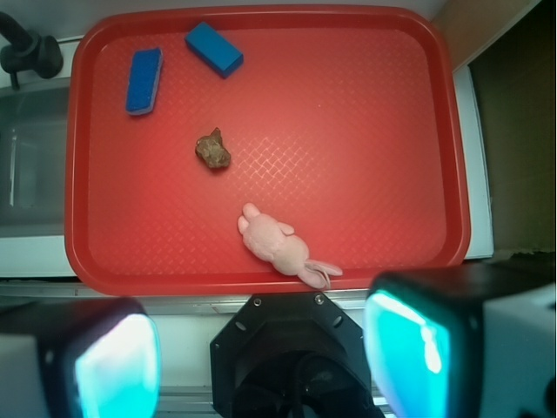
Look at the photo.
Looking at the blue block, how wide is it, in inches? 1.3 in.
Along its longest axis, how long is the blue block, in inches? 2.5 in.
I want to know how far the blue sponge is from the camera. Answer in inches. 11.5 in.
Give me the range from the camera to the blue block. Answer in inches. 11.8 in.
